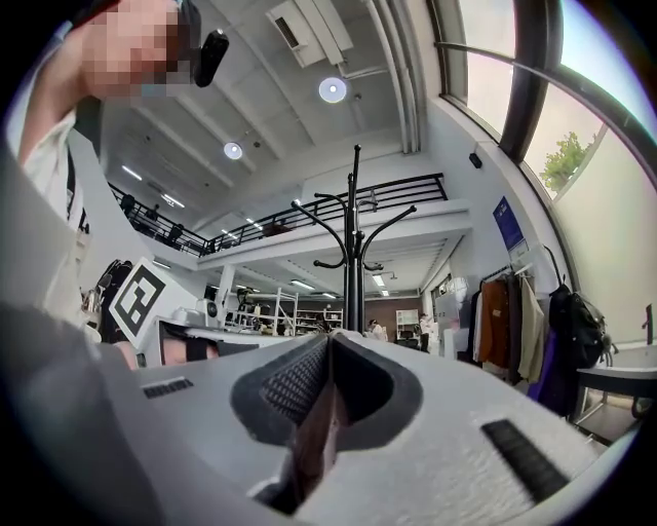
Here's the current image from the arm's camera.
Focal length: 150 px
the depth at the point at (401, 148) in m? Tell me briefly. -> About 3.10 meters.
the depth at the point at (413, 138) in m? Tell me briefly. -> About 2.66 meters.
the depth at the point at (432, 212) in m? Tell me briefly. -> About 2.00 meters.
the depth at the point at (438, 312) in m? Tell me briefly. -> About 2.48 meters.
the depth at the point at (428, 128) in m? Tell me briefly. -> About 2.23 meters.
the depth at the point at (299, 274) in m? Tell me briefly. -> About 4.68 meters.
